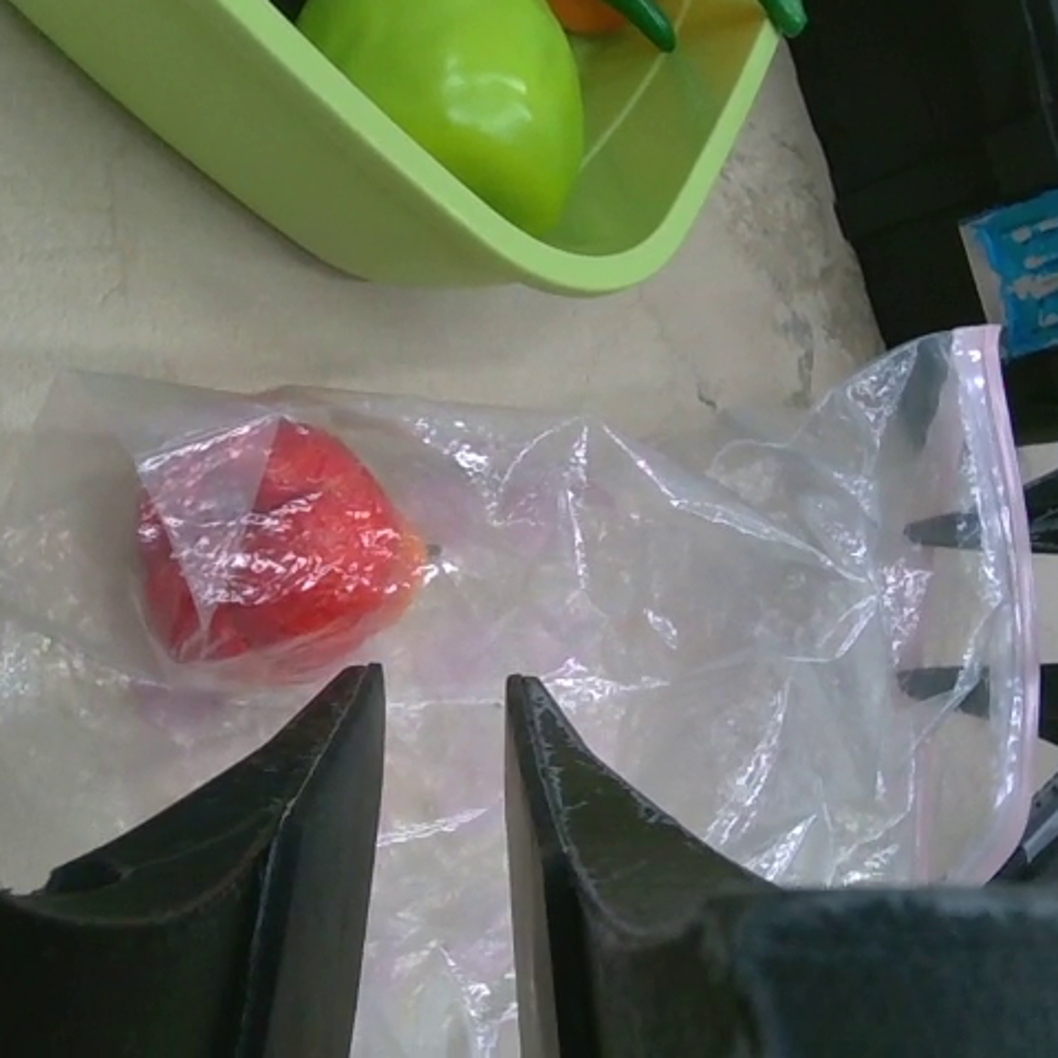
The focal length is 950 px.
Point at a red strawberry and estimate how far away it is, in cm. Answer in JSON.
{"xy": [305, 574], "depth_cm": 19.2}
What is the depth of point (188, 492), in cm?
17.3
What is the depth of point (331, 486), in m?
0.198
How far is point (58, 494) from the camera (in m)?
0.213
